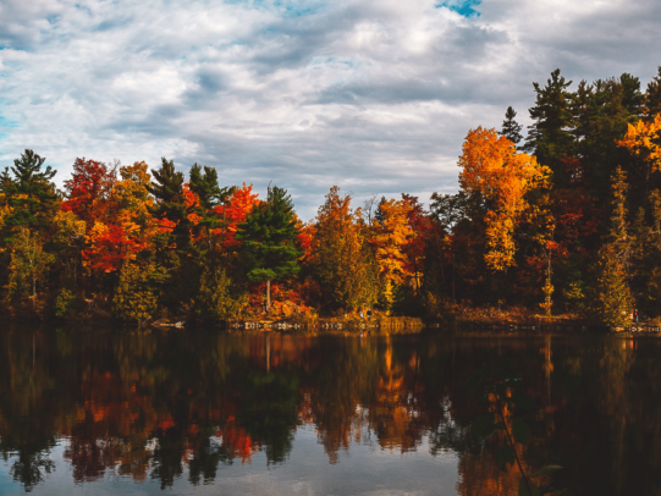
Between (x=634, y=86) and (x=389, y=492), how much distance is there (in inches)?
2493

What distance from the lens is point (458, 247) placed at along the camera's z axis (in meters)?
52.1

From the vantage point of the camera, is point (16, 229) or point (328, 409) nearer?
point (328, 409)

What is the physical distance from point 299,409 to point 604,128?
4411 cm

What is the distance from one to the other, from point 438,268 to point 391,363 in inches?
1039

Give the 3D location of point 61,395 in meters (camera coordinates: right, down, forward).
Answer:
(-8.05, 4.41, 18.79)

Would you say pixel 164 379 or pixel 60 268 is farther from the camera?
pixel 60 268

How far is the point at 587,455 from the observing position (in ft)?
42.2

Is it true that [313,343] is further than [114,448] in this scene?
Yes

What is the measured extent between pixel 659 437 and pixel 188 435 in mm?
10301

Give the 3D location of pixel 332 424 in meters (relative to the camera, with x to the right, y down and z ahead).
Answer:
(0.04, 4.29, 15.69)

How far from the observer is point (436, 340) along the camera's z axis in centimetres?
3707

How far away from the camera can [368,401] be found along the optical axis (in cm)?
1849

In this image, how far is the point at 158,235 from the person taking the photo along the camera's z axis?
50231mm

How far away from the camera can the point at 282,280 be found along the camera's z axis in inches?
2110

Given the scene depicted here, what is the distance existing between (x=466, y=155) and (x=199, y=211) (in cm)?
2096

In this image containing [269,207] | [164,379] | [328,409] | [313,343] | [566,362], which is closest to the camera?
[328,409]

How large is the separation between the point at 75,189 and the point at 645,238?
5126cm

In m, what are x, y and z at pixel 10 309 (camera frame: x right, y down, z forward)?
(-28.88, 5.57, 56.32)

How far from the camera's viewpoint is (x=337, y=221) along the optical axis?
2000 inches

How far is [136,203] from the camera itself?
5469 cm

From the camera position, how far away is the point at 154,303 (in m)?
50.0

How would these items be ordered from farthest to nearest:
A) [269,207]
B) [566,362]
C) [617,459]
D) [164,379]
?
1. [269,207]
2. [566,362]
3. [164,379]
4. [617,459]
